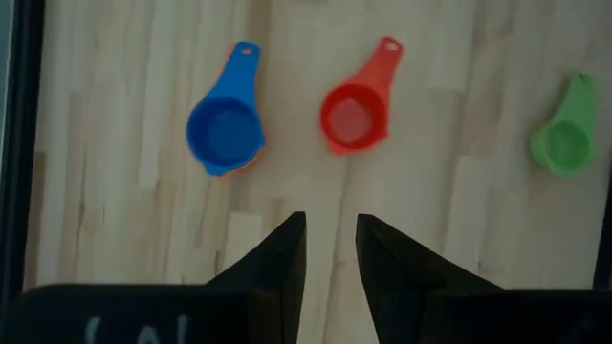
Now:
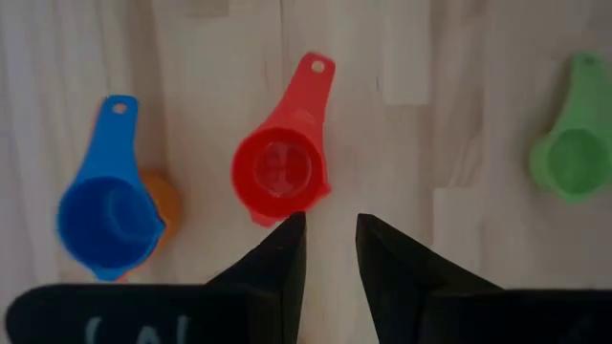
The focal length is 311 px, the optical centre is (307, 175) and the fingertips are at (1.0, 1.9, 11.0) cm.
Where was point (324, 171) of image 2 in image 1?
[386, 120]
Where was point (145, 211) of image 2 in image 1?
[252, 128]
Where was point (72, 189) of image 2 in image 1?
[203, 103]
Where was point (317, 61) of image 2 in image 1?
[391, 43]
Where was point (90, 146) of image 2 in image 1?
[222, 74]
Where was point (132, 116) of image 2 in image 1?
[255, 58]
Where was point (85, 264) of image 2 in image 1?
[200, 159]
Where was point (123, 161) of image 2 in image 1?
[245, 88]
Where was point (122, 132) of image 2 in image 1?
[247, 68]
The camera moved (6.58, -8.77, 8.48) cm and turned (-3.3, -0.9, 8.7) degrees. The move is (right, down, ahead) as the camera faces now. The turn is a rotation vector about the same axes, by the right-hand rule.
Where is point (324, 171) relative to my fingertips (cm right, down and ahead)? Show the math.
Match in image 1: (386, 120)
Lens distortion: small
Without the rotation = (386, 120) rotated by (3.3, 0.9, -8.7) degrees = (381, 89)
Parallax in y = 89 - 171 = -82 px
Pixels from centre = 89 - 175 = -86 px
Depth = (focal length * move down - pixels from centre * move ahead) / parallax = (311 * (-8.77) - (-86) * 8.48) / (-82) = (-2727.47 - (-729.28)) / (-82) = -1998.19 / (-82) = 24.4 cm
Right of the camera = (x - centre x) * depth / focal length = (324 - 307) * 24.4 / 311 = 1.3 cm
Down from the camera = (y - centre y) * depth / focal length = (171 - 175) * 24.4 / 311 = -0.3 cm
Offset = (right, down, depth) - fingertips = (1.3, -0.3, 24.4) - (1.0, 1.9, 11.0) = (0.3, -2.2, 13.4) cm
Is that point where the fingertips would close? no
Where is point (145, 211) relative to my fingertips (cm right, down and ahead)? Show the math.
Match in image 1: (252, 128)
Lens distortion: small
Without the rotation = (252, 128) rotated by (3.3, 0.9, -8.7) degrees = (249, 118)
Parallax in x = 249 - 145 = 104 px
Pixels from centre = 249 - 307 = -58 px
Depth = (focal length * move right - pixels from centre * move ahead) / parallax = (311 * 6.58 - (-58) * 8.48) / 104 = (2046.38 - (-491.84)) / 104 = 2538.22 / 104 = 24.4 cm
Right of the camera = (x - centre x) * depth / focal length = (145 - 307) * 24.4 / 311 = -12.7 cm
Down from the camera = (y - centre y) * depth / focal length = (211 - 175) * 24.4 / 311 = 2.8 cm
Offset = (right, down, depth) - fingertips = (-12.7, 2.8, 24.4) - (1.0, 1.9, 11.0) = (-13.7, 0.9, 13.4) cm
Is that point where the fingertips would close? no
